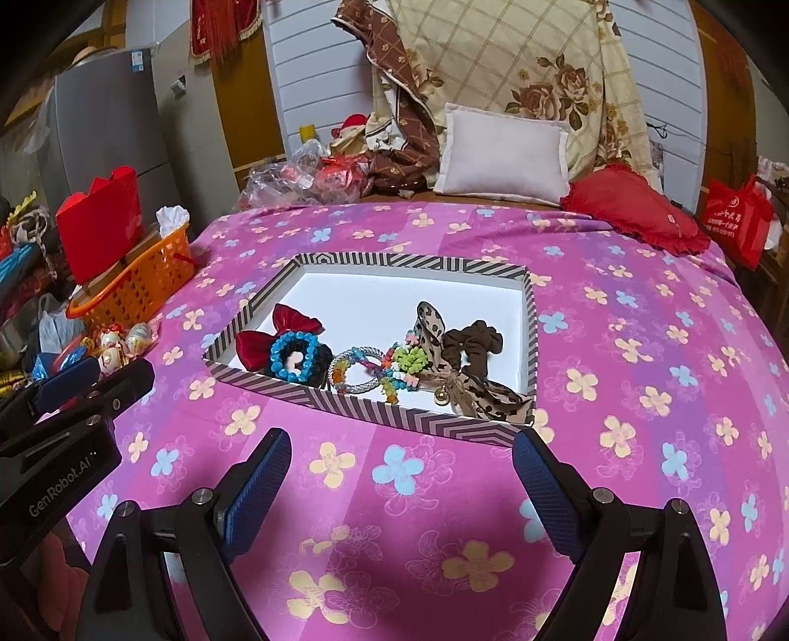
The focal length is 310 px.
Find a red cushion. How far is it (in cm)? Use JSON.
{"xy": [617, 196], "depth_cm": 53.7}
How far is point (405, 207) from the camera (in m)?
0.644
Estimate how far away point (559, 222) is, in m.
0.479
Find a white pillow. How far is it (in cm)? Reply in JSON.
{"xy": [499, 157], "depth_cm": 73.1}
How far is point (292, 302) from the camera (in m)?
0.398
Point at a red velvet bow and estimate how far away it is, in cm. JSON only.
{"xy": [253, 345], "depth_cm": 29.1}
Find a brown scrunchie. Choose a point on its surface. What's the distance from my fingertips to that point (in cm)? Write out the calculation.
Where the fingertips would meet: pixel (399, 434), depth ≈ 12.9 cm
Brown scrunchie: pixel (481, 339), depth ≈ 27.1 cm
Forward = object depth − fingertip depth = 27.1 − 12.9 = 14.2 cm
Right of the fingertips ≈ 7.6 cm
Down from the fingertips ≈ -4.6 cm
Straight-line distance = √(forward² + right² + down²) = √(14.2² + 7.6² + (-4.6)²) = 16.7 cm
